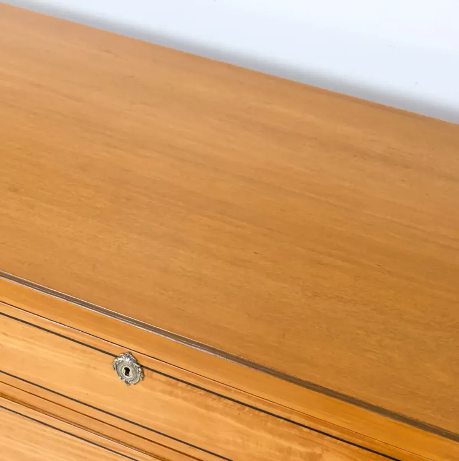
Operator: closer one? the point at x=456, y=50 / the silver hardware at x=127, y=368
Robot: The silver hardware at x=127, y=368
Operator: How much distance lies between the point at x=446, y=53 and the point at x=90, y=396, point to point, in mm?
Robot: 777 millimetres
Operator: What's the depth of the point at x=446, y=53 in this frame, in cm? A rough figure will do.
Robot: 129 centimetres
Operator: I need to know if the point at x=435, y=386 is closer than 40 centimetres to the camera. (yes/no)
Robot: No
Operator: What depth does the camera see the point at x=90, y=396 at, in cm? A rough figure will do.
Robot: 108 centimetres
